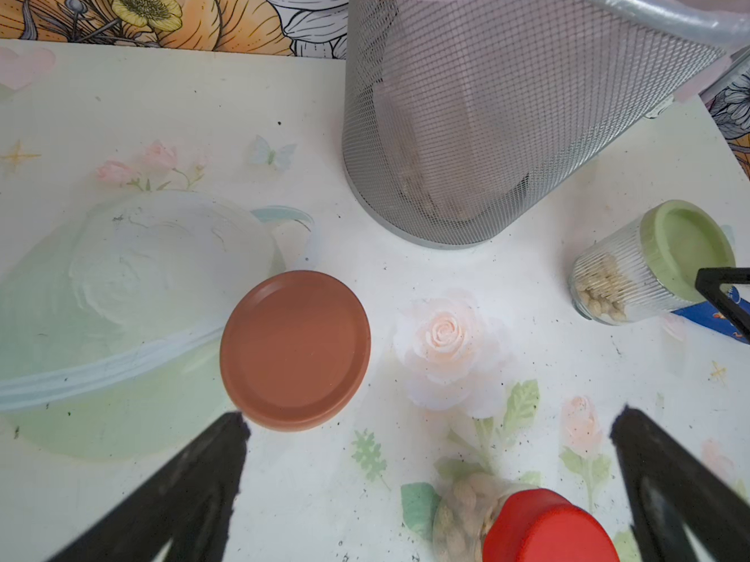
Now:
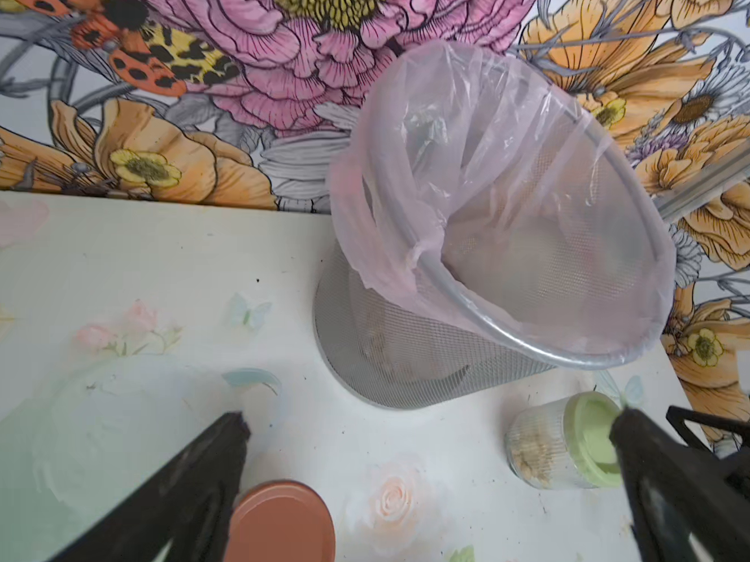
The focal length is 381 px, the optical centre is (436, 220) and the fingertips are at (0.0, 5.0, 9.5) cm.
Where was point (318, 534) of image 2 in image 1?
[349, 317]
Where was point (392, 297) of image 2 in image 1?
out of view
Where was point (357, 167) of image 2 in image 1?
out of view
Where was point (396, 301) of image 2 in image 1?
out of view
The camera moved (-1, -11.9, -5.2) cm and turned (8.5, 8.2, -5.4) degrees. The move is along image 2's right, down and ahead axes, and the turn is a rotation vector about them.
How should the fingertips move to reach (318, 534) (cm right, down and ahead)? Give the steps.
In image 1: (349, 317)
Lens distortion: small, but non-square pixels can throw off triangulation
Depth by eye ≈ 26.2 cm
Right of the camera ≈ -8.1 cm
Down from the camera ≈ 20.3 cm
Offset = (right, down, depth) − fingertips = (-8.1, 20.3, 26.2) − (0.0, 5.0, 9.5) = (-8.1, 15.3, 16.7) cm
Is that point where the fingertips would close? no
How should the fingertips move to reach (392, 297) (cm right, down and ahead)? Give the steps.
In image 1: out of view, so can't triangulate
Depth by eye ≈ 23.3 cm
Right of the camera ≈ -2.7 cm
Down from the camera ≈ 4.5 cm
Offset = (right, down, depth) − fingertips = (-2.7, 4.5, 23.3) − (0.0, 5.0, 9.5) = (-2.7, -0.5, 13.8) cm
Is that point where the fingertips would close? no
